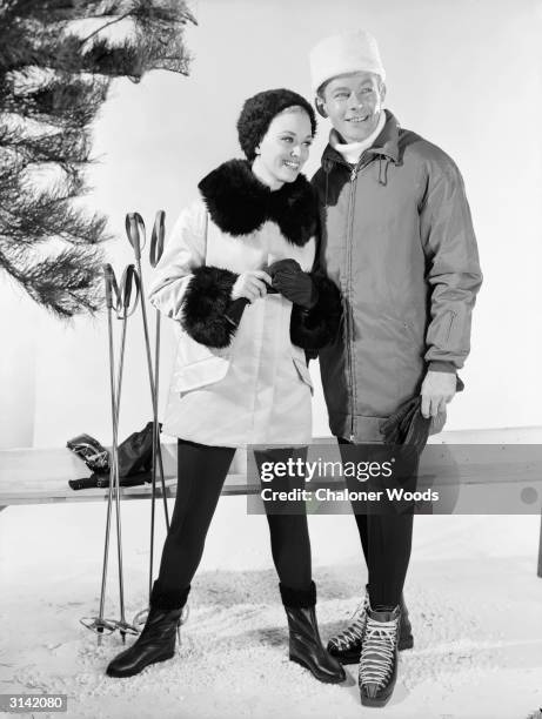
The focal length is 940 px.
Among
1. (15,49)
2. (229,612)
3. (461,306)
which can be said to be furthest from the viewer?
(229,612)

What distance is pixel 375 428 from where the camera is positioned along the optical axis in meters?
2.38

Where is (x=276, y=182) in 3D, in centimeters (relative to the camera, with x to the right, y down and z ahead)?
(1, -44, 236)

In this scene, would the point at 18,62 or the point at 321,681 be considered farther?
the point at 321,681

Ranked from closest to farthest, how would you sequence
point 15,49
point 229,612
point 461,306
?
point 15,49, point 461,306, point 229,612

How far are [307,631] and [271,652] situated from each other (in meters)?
0.19

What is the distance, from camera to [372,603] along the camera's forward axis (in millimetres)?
2441

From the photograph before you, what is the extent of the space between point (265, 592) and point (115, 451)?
2.79ft

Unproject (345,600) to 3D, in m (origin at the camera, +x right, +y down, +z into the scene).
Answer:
(0.24, 0.78, 3.06)

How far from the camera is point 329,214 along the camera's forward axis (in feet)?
7.91

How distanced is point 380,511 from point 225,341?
584 mm

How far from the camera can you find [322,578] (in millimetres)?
3289

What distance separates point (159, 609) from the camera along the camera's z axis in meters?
2.47

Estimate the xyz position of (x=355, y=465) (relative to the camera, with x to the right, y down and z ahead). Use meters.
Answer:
(0.22, 0.28, 2.44)

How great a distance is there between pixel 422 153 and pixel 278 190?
0.37 metres

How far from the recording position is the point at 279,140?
228 centimetres

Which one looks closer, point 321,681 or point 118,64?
point 118,64

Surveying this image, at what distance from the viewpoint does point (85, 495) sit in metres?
2.76

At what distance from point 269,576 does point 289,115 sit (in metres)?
1.70

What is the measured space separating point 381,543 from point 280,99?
44.6 inches

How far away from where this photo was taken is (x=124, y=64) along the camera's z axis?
6.50 feet

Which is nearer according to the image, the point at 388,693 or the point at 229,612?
the point at 388,693

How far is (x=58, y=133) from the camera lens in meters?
1.99
